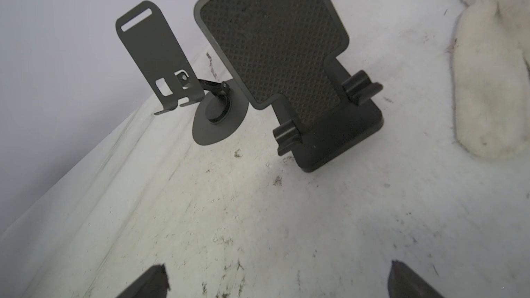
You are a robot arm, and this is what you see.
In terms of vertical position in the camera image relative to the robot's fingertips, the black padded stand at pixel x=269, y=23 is further up.
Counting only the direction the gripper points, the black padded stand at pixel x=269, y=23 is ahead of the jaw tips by 8.6 cm.
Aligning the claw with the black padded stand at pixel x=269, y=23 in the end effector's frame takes 0.0 cm left and 8.3 cm up.
